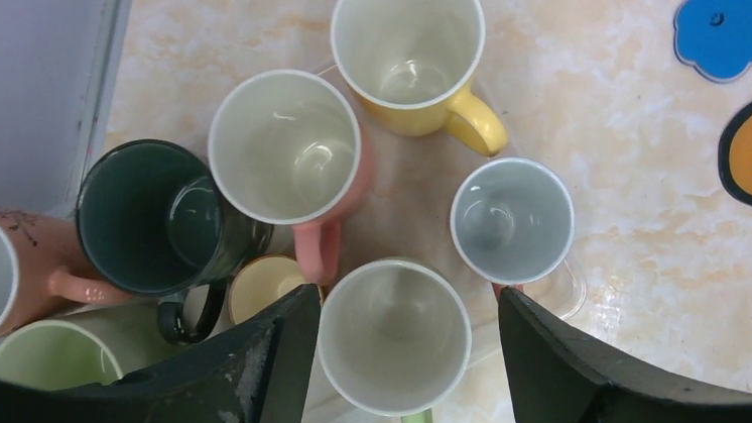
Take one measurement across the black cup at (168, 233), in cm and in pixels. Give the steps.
Real size: about 9.6 cm
Edges: (94, 164), (218, 280)
Apparent size = sqrt((218 - 94)^2 + (280 - 164)^2) = 170 px
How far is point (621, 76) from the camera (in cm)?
31.8
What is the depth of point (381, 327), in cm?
32.7
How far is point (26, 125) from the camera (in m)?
0.35
